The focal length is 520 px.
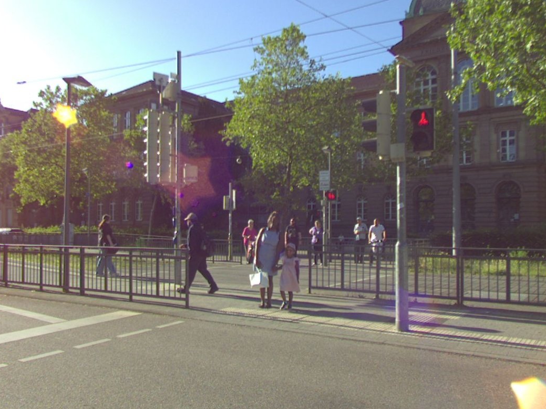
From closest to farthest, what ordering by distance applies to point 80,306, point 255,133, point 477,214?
point 80,306 → point 255,133 → point 477,214

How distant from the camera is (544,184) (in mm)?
45653

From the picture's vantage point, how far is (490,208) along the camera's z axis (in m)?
46.9

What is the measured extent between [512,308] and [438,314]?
5.12ft

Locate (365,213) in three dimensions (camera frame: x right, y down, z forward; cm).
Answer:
(1048, 103, 6126)

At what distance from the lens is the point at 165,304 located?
9.33m

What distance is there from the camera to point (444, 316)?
27.1 ft

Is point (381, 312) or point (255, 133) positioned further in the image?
point (255, 133)

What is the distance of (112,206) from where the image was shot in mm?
58896

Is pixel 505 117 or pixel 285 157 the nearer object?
pixel 285 157

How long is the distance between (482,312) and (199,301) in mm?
4929

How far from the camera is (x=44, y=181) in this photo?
151 feet

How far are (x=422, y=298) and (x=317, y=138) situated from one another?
1044 inches

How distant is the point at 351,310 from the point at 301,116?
994 inches

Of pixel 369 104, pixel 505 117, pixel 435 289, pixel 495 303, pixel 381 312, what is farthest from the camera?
pixel 505 117

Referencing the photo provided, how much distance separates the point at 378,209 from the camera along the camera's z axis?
185 feet

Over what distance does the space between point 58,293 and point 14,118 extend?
7218 cm

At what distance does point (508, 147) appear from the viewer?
5664 centimetres

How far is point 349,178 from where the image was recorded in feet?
113

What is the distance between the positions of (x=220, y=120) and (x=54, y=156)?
17669 millimetres

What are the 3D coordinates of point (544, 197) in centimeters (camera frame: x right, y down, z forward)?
(2237, -50, 4549)

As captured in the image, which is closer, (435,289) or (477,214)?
(435,289)

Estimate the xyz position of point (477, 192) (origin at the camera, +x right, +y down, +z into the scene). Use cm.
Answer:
(2175, -121, 5824)
